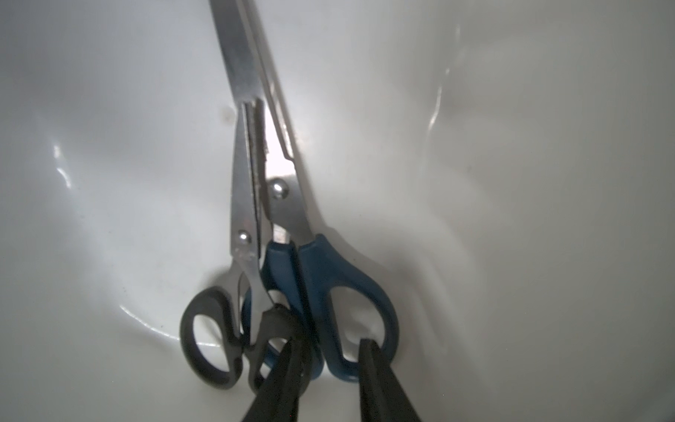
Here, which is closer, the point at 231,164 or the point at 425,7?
the point at 425,7

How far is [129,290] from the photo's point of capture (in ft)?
0.35

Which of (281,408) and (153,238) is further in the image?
(153,238)

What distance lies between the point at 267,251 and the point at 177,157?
0.143 ft

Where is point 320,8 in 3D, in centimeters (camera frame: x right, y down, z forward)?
(-0.5, -5.1, 6.7)

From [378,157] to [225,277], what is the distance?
0.07m

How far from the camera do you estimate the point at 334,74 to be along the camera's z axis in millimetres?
74

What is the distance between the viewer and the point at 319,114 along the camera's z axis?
3.11 inches

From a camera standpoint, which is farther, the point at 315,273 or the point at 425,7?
the point at 315,273

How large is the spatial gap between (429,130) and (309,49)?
42 mm

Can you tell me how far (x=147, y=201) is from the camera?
0.297 ft

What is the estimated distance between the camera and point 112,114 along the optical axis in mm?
80

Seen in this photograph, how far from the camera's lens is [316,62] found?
7.2 cm

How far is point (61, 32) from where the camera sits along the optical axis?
0.07 metres

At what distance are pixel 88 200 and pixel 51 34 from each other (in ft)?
0.16

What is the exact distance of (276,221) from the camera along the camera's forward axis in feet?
0.29

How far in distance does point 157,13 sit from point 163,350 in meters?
0.13

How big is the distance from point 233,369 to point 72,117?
0.10 metres

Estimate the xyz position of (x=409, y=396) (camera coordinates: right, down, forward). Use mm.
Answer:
(32, 77, 113)

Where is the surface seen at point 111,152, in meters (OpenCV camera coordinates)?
(-0.079, -0.019, 0.084)

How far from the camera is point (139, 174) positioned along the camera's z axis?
87mm
